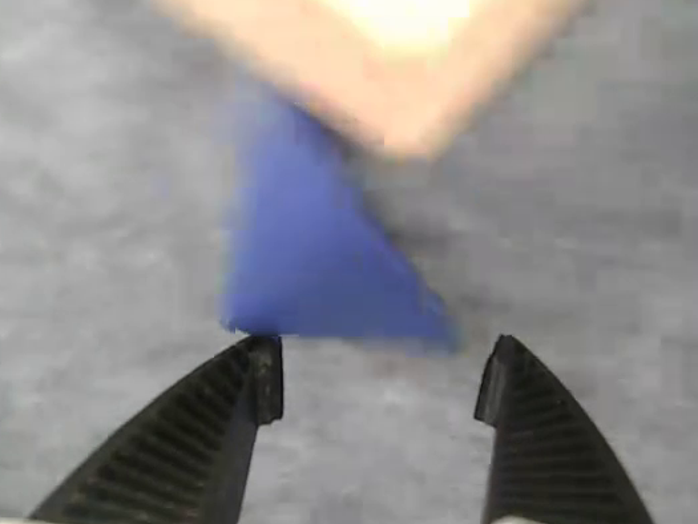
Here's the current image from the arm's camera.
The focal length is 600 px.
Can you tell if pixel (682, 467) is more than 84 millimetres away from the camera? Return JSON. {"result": true}
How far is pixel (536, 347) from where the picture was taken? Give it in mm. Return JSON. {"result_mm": 132}
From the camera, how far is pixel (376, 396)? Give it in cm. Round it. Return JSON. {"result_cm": 14}
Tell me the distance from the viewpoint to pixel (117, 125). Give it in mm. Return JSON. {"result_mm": 105}
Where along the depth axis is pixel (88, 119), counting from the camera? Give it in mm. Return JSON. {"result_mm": 104}
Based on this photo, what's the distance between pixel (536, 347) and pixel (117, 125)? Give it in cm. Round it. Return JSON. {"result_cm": 10}
